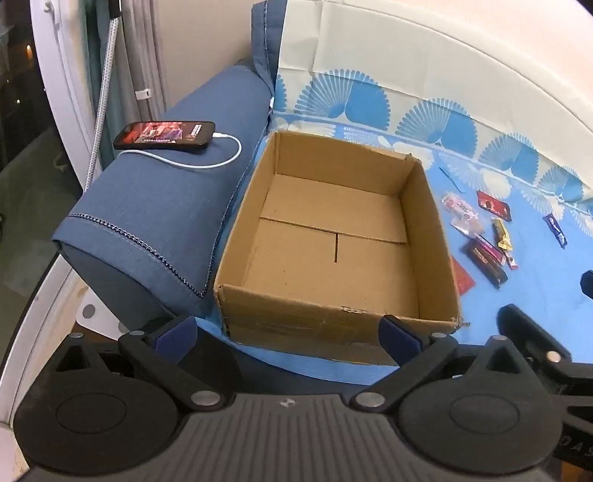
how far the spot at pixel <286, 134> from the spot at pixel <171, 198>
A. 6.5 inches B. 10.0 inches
B.
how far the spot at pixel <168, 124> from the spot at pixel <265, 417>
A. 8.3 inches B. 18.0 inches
B.
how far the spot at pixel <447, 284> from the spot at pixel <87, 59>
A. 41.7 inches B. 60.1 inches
A.
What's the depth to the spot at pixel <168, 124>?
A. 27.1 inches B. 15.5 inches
B.
